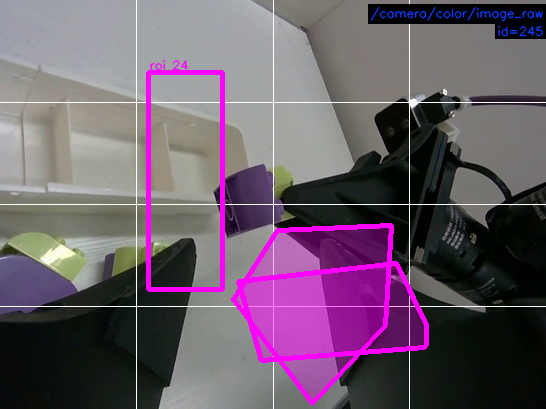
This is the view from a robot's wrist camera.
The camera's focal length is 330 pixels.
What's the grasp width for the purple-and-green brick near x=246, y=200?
approximately 40 mm
